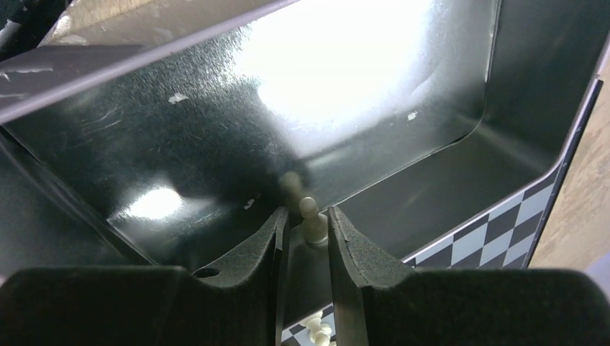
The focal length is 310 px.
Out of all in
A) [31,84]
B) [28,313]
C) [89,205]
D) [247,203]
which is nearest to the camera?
[28,313]

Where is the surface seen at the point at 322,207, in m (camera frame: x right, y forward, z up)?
(0.006, 0.164, -0.015)

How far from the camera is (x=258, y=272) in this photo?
0.233 ft

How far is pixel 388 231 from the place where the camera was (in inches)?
5.71

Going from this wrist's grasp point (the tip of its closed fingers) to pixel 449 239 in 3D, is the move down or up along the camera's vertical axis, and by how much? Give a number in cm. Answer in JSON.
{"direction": "down", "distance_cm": 2.8}

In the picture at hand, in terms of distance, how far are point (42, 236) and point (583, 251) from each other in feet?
1.967

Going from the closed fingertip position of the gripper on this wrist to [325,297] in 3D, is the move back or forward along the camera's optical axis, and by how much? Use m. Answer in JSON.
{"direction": "back", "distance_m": 0.023}

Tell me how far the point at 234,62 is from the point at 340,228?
0.067 metres

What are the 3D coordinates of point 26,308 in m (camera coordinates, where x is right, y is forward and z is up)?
(-0.028, 0.031, -0.013)

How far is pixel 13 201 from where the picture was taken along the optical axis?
0.089 metres

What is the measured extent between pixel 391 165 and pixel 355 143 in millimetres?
30

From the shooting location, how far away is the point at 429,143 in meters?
0.168

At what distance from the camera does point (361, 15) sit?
11.5 centimetres

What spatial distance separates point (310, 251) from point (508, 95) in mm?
122

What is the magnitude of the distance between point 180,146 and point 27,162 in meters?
0.045

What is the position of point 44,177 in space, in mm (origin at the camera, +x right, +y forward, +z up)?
(-87, 101, 0)

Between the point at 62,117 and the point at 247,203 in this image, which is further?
the point at 247,203

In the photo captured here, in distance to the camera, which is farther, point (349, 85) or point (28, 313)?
point (349, 85)

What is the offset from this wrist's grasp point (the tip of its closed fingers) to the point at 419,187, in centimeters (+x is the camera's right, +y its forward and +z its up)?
(5.6, 0.8, 1.0)

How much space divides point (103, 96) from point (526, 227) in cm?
30.3

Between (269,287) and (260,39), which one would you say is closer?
(269,287)

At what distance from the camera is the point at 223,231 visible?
146 millimetres

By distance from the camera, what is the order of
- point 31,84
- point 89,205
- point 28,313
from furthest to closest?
1. point 89,205
2. point 31,84
3. point 28,313

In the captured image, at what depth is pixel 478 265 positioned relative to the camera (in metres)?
0.265

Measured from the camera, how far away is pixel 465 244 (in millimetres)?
231

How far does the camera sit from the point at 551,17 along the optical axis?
0.119 meters

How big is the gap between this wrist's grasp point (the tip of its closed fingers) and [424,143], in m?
0.073
